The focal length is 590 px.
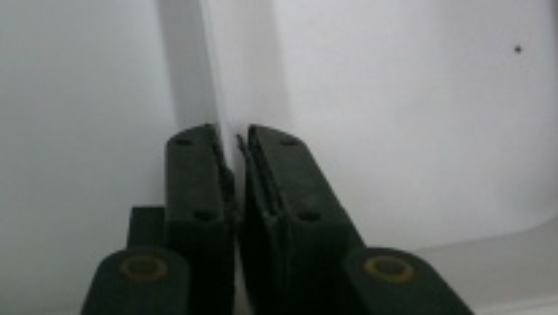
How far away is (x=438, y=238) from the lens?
0.528 feet

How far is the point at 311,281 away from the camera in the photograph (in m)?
0.078

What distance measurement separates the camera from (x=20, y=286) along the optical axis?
14.8cm

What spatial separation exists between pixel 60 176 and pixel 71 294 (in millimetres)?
33

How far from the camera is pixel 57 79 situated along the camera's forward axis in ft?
0.464

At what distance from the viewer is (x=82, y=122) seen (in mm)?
143

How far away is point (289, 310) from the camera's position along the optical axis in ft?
0.256

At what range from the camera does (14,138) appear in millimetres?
143

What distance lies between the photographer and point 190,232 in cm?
7.7

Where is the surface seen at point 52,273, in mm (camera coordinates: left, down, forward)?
(60, 31, 149)

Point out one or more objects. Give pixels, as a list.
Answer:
- tray (405, 17)

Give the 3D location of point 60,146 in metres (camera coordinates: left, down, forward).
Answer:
(0.056, -0.003, 0.144)
